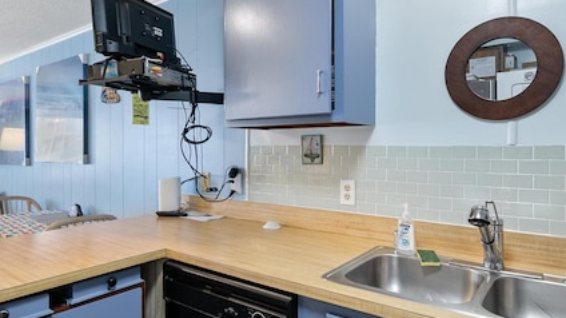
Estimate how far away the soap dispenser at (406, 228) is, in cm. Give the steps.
Opposite edges: (404, 203), (407, 254)
Actual span ≈ 18.8 cm
Span in pixels = √((407 - 404)² + (254 - 203)²) = 51 px
Focal length ≈ 380 px
Distance = focal length × actual span / span in pixels = 380 × 18.8 / 51 = 140.1 cm
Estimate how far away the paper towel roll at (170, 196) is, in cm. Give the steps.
Opposite edges: (169, 177), (169, 212)
Actual span ≈ 20.4 cm
Span in pixels = 212 - 177 = 35 px
Distance = focal length × actual span / span in pixels = 380 × 20.4 / 35 = 221.5 cm
